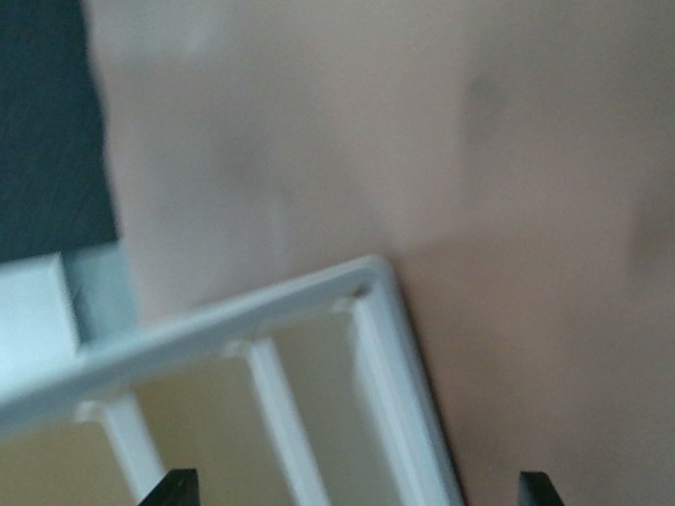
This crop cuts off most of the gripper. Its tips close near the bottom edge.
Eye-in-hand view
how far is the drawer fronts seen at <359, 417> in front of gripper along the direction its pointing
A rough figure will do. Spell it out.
one hundred seventy-two millimetres
